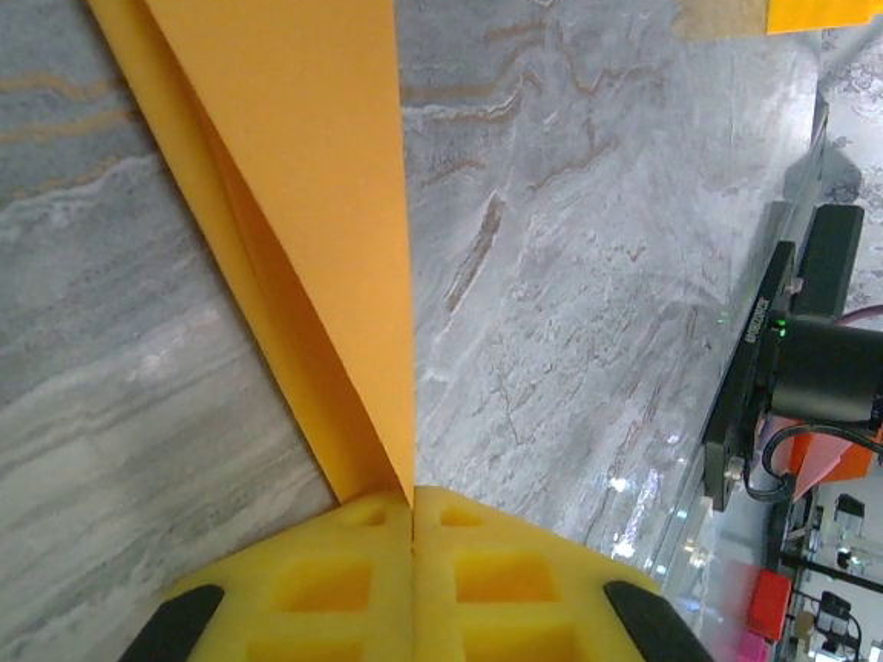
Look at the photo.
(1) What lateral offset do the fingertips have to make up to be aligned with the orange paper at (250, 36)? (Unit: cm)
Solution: From here, 1.7 centimetres to the left.
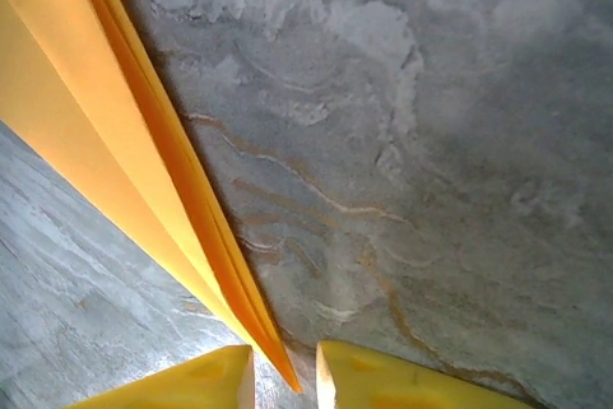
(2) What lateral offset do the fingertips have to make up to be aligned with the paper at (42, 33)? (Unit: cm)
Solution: From here, 5.7 centimetres to the left.
